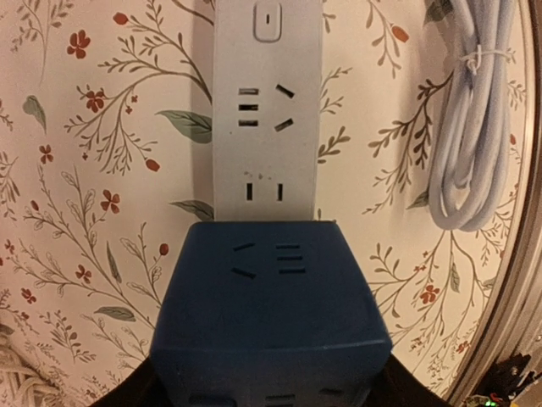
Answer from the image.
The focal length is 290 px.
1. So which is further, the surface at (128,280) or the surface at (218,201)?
The surface at (128,280).
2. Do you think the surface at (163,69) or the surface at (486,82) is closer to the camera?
The surface at (486,82).
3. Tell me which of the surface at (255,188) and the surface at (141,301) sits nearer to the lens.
The surface at (255,188).
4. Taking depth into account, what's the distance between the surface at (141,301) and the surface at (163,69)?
14.3cm.
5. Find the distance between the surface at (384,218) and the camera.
15.5cm.
